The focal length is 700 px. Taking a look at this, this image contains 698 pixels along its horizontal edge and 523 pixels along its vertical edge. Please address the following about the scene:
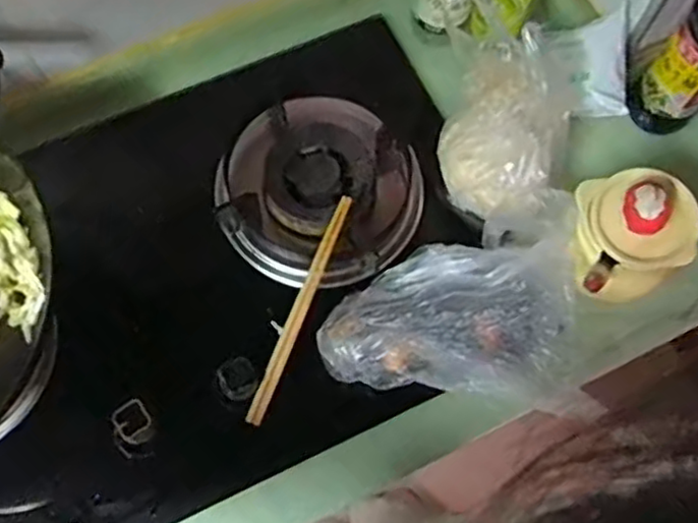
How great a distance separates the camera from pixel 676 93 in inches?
29.76

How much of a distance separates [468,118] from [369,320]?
0.843 ft

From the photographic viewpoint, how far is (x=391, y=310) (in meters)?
0.670

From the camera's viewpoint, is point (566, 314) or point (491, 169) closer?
point (566, 314)

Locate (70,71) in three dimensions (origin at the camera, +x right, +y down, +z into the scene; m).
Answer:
(-0.307, -0.209, 0.771)

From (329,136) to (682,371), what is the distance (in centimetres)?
44.7

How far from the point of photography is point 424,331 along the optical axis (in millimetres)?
665

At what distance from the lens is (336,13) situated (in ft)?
2.759

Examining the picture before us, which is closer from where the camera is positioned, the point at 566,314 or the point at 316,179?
the point at 566,314

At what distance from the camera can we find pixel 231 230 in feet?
2.458

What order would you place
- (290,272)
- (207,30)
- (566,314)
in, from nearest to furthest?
(566,314) < (290,272) < (207,30)

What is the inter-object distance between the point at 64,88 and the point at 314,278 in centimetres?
35.2

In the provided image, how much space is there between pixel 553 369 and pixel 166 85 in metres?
0.538

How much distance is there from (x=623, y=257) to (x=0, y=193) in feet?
1.939

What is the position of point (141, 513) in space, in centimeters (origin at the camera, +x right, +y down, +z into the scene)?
(-19.6, 23.9, 66.2)

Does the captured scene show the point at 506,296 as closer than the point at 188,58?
Yes

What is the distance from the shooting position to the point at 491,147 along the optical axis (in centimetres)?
74.7

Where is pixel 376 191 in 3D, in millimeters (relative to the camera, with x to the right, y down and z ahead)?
(31, -77, 769)

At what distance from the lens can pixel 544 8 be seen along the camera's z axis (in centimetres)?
87.4

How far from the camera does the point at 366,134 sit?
76.9 centimetres

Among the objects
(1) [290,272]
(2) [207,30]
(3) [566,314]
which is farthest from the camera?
(2) [207,30]

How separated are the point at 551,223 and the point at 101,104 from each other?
1.680ft

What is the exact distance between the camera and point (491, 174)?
2.425ft
